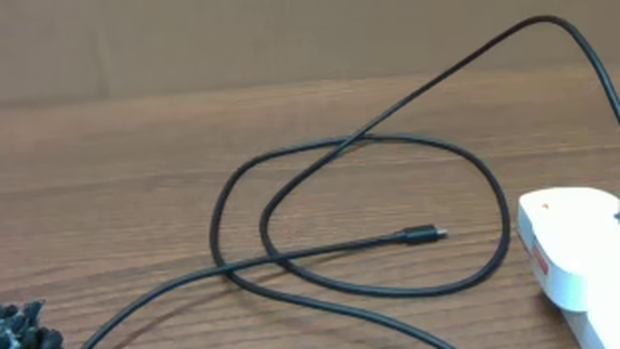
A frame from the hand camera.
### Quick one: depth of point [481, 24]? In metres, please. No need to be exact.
0.60 metres

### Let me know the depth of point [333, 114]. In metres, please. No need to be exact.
0.56 metres

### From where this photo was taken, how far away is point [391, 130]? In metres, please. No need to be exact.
0.53 metres

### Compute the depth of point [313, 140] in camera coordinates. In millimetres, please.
523 millimetres

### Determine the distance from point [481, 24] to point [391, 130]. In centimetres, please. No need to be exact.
16 centimetres

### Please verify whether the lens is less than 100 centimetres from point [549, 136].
yes

